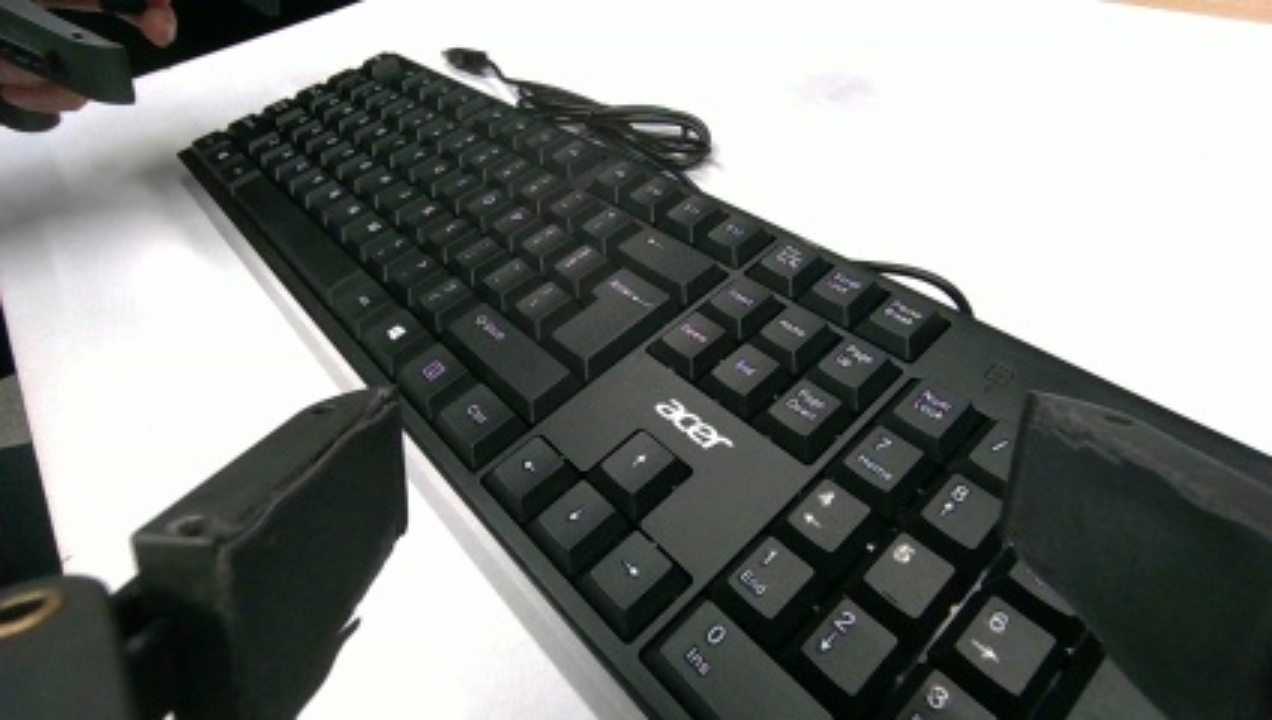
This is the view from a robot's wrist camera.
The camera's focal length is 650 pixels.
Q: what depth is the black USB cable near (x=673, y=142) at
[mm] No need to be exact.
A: The depth is 286 millimeters.
